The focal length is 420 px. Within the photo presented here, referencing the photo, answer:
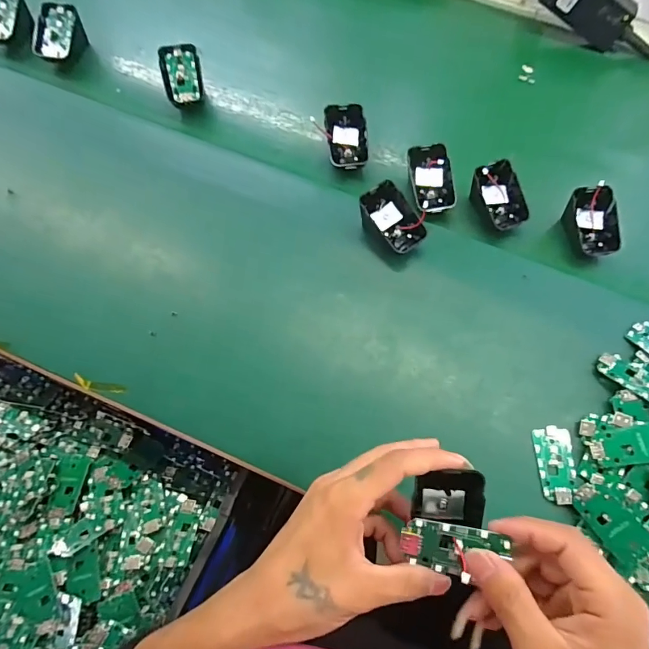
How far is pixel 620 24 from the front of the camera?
553 mm

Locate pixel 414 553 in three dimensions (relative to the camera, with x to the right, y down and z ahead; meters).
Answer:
(0.054, 0.136, 0.230)

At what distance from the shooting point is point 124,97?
0.57 m

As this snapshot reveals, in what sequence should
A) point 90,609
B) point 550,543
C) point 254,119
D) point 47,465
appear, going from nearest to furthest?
point 550,543 → point 90,609 → point 47,465 → point 254,119

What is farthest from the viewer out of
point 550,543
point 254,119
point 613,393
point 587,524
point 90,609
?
point 254,119

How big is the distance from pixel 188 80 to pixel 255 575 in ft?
1.75

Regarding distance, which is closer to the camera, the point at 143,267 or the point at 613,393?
the point at 613,393

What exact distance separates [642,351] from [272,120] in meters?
0.48

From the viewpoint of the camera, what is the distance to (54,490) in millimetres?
451

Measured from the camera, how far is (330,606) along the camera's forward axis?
21.1cm

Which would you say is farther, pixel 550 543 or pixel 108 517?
pixel 108 517

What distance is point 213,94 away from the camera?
56.3 centimetres

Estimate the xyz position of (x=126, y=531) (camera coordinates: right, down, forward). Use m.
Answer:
(-0.199, 0.216, 0.432)

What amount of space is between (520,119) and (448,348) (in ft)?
1.78

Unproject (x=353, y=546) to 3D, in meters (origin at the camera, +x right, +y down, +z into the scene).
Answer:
(0.017, 0.126, 0.223)

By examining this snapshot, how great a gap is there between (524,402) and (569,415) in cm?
4.2

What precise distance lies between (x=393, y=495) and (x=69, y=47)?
65.7cm

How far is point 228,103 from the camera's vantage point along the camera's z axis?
1.822 ft

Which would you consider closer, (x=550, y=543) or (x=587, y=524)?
(x=550, y=543)

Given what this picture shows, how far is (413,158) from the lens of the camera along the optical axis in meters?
0.46

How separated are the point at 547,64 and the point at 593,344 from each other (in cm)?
51.6

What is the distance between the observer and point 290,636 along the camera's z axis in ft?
0.69

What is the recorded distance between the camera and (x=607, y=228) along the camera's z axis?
42.1 centimetres
